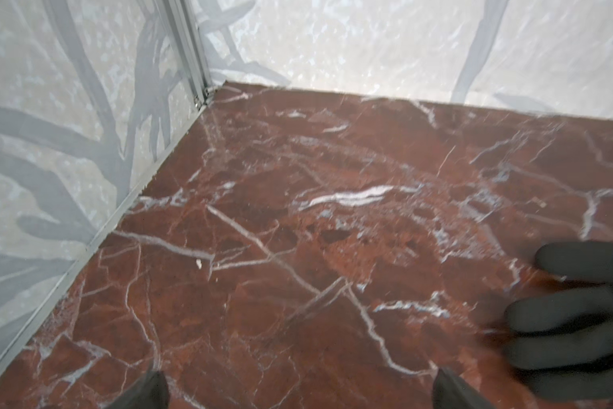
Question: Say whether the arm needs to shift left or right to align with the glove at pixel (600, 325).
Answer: Right.

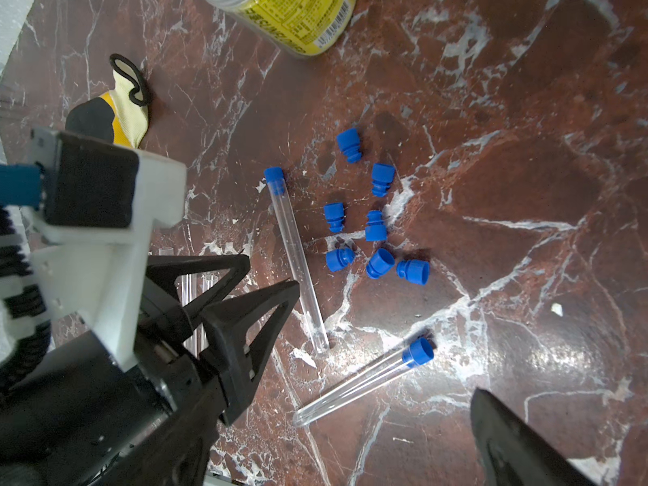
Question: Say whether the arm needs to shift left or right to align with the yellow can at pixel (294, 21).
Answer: Left.

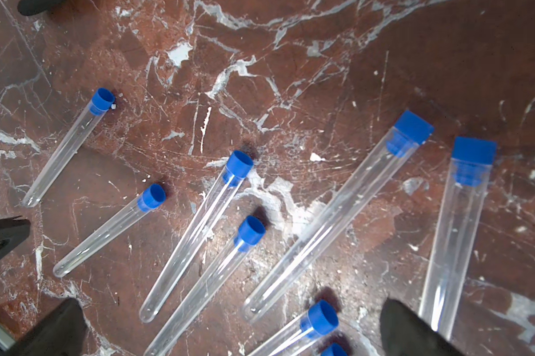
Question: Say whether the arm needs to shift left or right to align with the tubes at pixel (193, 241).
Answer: Left.

